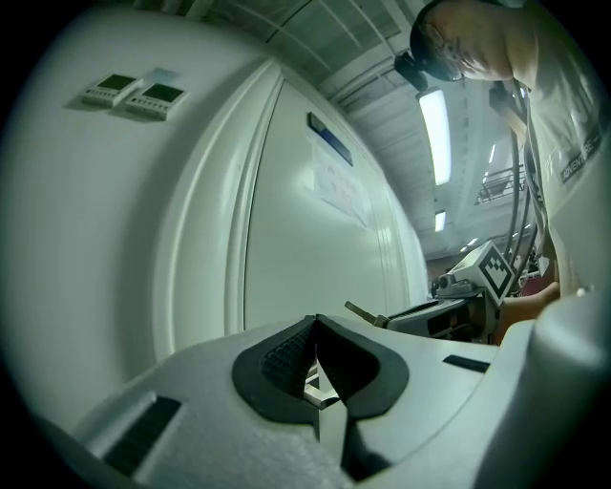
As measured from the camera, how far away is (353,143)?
0.758m

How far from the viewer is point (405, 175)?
5.387 feet

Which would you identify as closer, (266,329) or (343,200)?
(266,329)

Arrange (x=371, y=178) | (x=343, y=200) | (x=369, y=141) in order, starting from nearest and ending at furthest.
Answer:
(x=343, y=200) → (x=371, y=178) → (x=369, y=141)

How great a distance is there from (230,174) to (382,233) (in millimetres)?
688

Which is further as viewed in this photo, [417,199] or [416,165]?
[417,199]

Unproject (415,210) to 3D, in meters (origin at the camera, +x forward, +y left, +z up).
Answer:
(2.474, -2.144, 0.694)

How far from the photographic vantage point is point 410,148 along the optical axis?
1232mm

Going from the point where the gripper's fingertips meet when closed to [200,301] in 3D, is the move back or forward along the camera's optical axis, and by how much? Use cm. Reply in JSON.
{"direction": "forward", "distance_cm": 2.0}

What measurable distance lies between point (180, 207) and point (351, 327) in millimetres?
195

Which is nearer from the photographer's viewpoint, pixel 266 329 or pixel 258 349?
pixel 258 349

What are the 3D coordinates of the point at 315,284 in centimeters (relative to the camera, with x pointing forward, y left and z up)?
(28.7, -1.4, -7.9)

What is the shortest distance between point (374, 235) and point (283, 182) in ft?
1.527

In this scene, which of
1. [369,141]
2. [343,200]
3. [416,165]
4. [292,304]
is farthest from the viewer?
[416,165]

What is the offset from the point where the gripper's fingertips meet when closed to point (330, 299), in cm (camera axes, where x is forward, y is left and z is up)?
(19.9, -4.1, -6.8)

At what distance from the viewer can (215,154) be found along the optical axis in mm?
162

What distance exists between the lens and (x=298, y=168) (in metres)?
0.328

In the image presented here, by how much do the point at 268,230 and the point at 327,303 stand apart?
0.644 feet

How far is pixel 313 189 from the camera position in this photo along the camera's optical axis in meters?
0.353

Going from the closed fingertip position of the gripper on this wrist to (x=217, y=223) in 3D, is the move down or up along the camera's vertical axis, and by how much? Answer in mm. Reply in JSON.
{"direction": "up", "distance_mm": 81}

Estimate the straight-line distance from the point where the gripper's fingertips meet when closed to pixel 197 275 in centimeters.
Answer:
13.3

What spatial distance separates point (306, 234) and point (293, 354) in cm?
24.2

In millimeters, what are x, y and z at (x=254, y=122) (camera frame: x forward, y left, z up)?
(240, 114, 258)

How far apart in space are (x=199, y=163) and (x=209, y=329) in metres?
0.201

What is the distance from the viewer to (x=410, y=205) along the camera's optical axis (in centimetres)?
233.8

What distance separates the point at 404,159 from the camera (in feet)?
4.598

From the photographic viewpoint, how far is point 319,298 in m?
0.285
